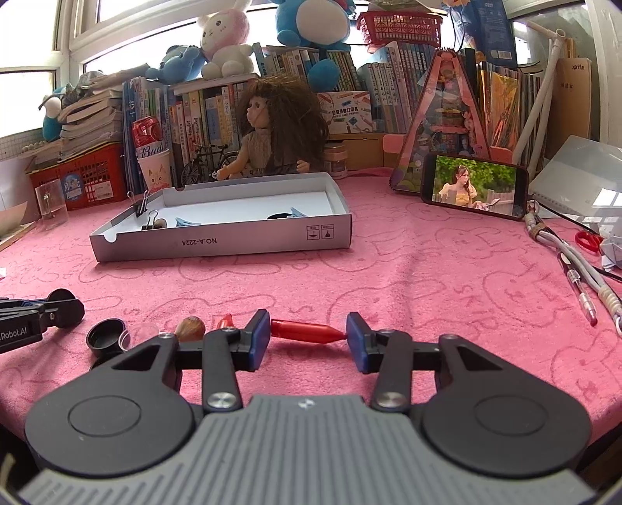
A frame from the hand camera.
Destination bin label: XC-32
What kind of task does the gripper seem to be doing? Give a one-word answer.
Grasping
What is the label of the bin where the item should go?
XC-32
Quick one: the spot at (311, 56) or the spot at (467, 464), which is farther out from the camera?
spot at (311, 56)
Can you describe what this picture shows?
A gripper reaches over a desk with a pink patterned cloth, where there is a shallow open box, a doll, a phone playing a video, and rows of books with plush toys on top.
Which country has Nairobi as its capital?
Kenya
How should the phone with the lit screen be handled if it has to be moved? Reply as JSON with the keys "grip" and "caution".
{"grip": "hold it gently by its edges", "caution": "avoid pressing on the screen or dropping it"}
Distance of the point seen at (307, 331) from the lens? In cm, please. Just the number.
15.2
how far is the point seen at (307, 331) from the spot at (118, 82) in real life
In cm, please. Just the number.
76.2
